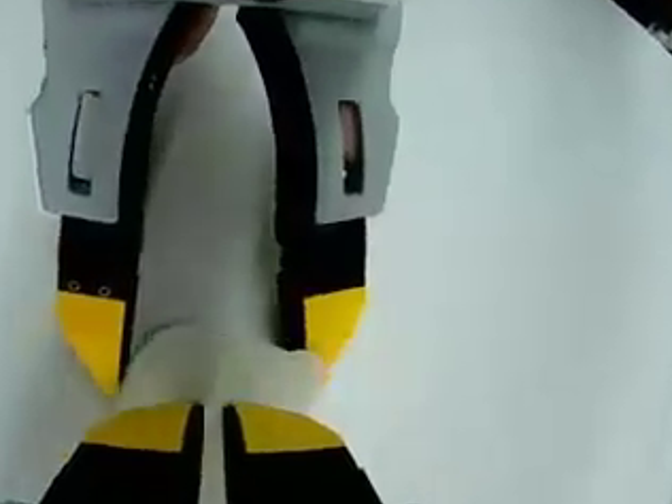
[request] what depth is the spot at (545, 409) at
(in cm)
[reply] It's roughly 20.0 cm from the lens.
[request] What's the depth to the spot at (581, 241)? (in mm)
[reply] Maybe 224 mm.
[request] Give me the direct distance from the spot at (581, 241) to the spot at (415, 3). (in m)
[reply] About 0.156 m apart.
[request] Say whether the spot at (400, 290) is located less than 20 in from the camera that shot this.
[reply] Yes
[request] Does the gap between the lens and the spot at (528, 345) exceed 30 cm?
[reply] No
